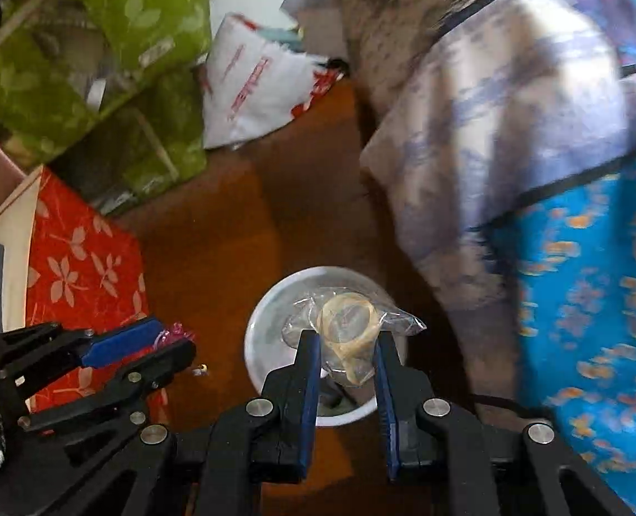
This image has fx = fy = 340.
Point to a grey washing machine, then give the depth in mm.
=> I don't see a grey washing machine.
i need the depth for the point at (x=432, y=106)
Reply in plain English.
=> Approximately 185 mm.
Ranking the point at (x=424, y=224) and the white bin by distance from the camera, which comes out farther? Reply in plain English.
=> The farther one is the white bin.
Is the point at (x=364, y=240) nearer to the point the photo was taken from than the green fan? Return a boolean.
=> The camera can't see the green fan from here.
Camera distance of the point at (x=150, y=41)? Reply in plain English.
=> Depth: 388 mm.
